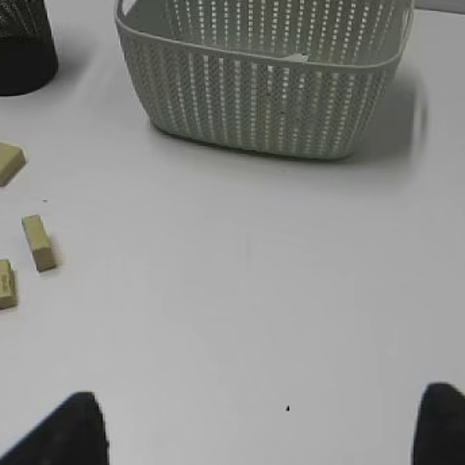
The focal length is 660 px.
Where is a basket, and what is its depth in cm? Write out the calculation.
Pixel: (284, 77)
Opposite edges: (133, 79), (391, 79)
Apparent size = 391 - 133 = 258 px
Real size ≈ 18.4 cm
Depth = focal length * real size / apparent size = 660 * 18.4 / 258 = 47.1 cm
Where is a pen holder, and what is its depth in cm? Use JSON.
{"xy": [2, 37], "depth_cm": 51.3}
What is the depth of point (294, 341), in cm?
40.6
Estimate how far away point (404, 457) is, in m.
0.363
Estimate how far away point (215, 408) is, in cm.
37.5
